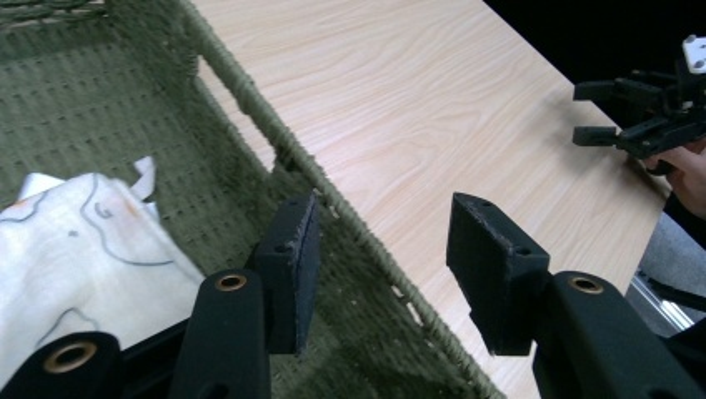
Of the spot at pixel (370, 88) and the spot at pixel (37, 110), the one in front from the camera's view is the spot at pixel (37, 110).
Measured from the camera, the spot at pixel (556, 313) is 7 centimeters away.
Checking the spot at pixel (225, 177) against the spot at pixel (345, 296), the farther from the camera turns out to be the spot at pixel (225, 177).
